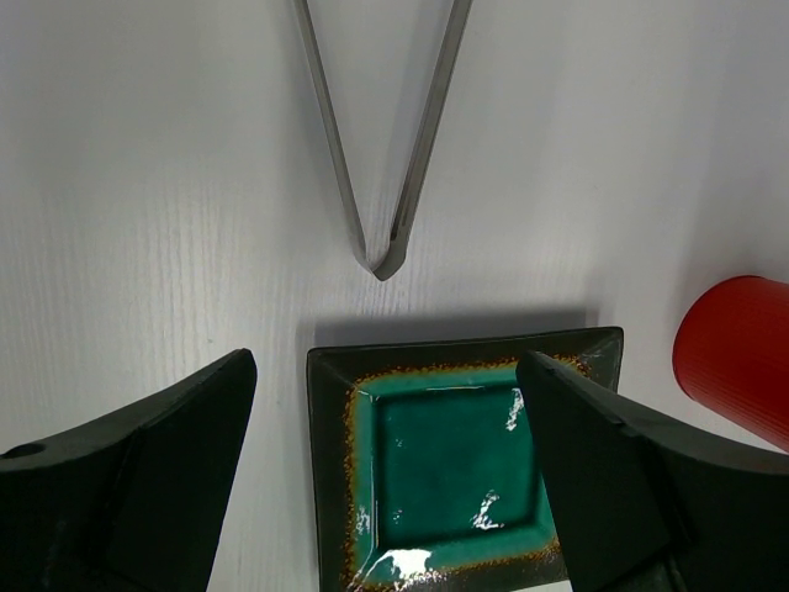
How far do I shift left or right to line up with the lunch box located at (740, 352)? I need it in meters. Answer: Looks like 0.221 meters to the right.
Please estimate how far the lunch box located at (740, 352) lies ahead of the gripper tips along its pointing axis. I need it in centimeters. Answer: Around 9.2 centimeters to go.
